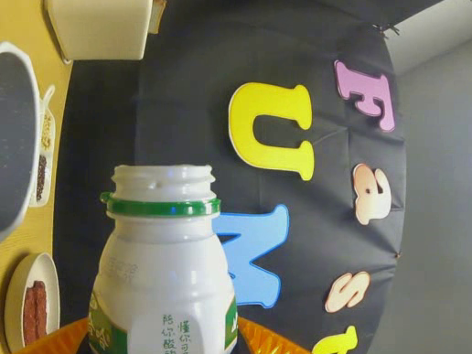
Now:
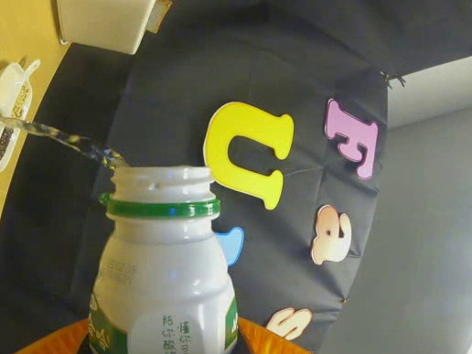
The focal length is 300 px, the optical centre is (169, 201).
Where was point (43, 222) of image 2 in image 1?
[95, 240]
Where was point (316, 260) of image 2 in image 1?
[362, 220]
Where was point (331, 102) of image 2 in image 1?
[337, 64]
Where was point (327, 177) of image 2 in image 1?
[353, 137]
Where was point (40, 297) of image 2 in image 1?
hidden
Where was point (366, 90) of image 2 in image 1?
[365, 45]
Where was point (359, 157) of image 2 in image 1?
[377, 111]
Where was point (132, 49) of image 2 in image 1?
[139, 55]
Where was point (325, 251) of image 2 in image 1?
[368, 209]
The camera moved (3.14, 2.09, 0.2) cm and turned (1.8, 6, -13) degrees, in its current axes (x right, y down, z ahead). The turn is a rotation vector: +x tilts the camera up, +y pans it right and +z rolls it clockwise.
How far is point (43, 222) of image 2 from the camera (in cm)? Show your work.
In image 1: (95, 240)
Lens distortion: too large to triangulate
Estimated depth ≈ 71.2 cm
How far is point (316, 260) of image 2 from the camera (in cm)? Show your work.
In image 1: (362, 220)
Lens distortion: too large to triangulate
Estimated depth ≈ 99.0 cm
